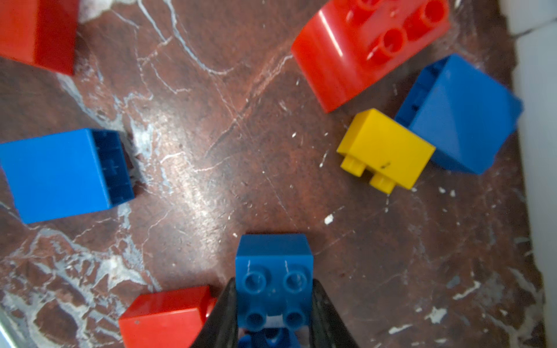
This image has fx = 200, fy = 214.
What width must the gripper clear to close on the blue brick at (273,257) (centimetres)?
3cm
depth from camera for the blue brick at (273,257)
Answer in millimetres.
80mm
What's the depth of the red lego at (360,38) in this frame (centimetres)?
7cm
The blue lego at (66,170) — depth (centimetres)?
8cm
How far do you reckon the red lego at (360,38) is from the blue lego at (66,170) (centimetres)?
12cm
